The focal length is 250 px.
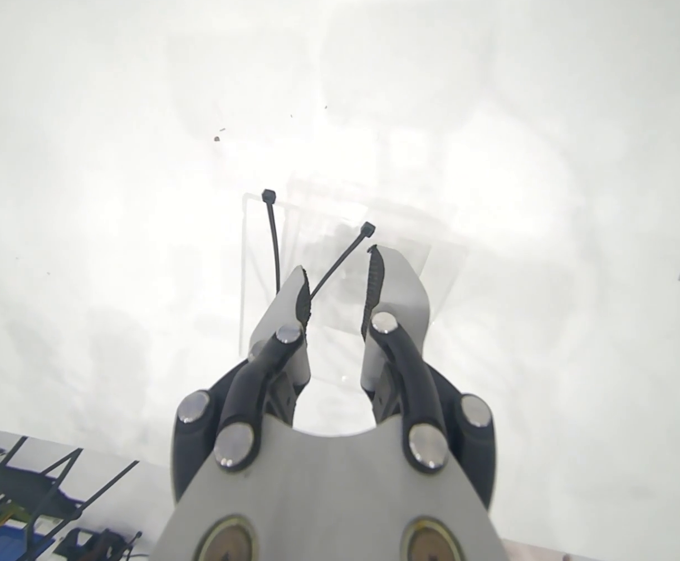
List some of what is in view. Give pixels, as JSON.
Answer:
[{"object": "clear holder", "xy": [443, 259]}]

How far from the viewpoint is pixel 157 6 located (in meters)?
0.104

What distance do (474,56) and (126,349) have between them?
31.6 cm

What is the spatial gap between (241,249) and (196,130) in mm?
65

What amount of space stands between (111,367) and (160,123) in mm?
239

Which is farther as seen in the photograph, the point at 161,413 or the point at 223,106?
the point at 161,413

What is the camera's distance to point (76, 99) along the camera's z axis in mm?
133

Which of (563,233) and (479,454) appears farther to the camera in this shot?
(563,233)

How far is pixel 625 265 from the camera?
0.111 metres

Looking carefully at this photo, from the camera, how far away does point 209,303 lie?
0.600 ft

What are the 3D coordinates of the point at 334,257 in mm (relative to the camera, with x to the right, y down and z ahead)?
(-3, -14, 144)

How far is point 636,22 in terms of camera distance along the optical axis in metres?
0.069

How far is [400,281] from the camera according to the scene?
0.100 meters

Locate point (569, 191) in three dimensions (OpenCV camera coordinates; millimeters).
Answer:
(102, -40, 102)

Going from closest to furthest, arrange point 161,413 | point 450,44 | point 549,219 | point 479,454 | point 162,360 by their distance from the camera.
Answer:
1. point 479,454
2. point 450,44
3. point 549,219
4. point 162,360
5. point 161,413

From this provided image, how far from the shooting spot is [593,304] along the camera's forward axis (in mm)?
125

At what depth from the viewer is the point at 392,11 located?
0.086 meters

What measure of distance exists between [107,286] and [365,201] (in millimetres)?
208
